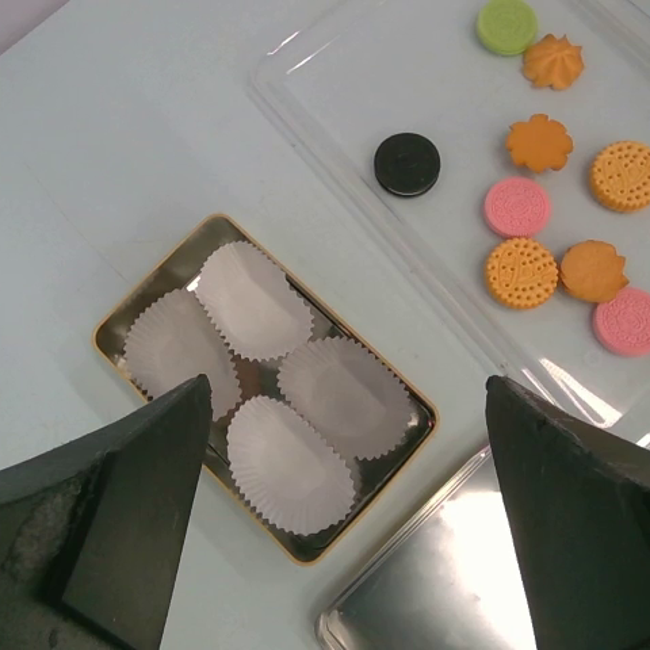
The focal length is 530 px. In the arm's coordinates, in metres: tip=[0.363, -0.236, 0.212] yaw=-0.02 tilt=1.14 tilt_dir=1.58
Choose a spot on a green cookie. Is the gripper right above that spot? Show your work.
Green cookie: pixel (505, 39)
Spot straight below the gripper: (374, 433)
Error right in the picture ≈ 0.102 m
Error up in the picture ≈ 0.283 m
Picture right, in the arm's axes = (cos(yaw), sin(yaw)) = (cos(-0.02), sin(-0.02)) = (1.000, -0.020)
Picture up, in the arm's axes = (-sin(yaw), cos(yaw)) = (0.020, 1.000)
Move = error right * picture right + error up * picture up = 0.102 * (1.000, -0.020) + 0.283 * (0.020, 1.000) = (0.108, 0.281) m
New position = tip + move = (0.363, -0.236) + (0.108, 0.281) = (0.471, 0.045) m
Distance to move = sqrt(0.108^2 + 0.281^2) = 0.301 m
Lined up (within 0.02 m)? 0.301 >= 0.02, so no
